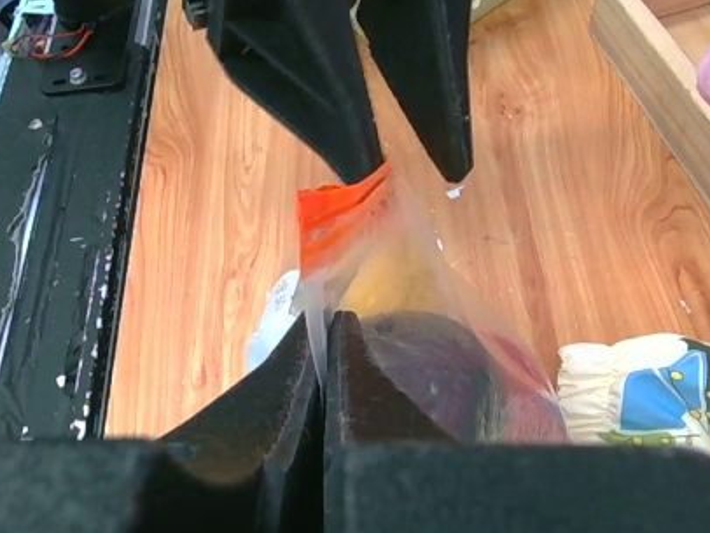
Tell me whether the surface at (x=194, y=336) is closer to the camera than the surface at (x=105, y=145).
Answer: yes
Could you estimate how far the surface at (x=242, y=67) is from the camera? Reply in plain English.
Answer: About 23.1 cm.
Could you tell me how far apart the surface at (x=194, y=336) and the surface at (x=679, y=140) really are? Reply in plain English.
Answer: About 34.1 cm apart.
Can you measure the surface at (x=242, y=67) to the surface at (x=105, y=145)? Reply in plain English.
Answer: It's about 32.5 cm.
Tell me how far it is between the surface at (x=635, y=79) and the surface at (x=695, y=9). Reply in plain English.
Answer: About 9.6 cm.
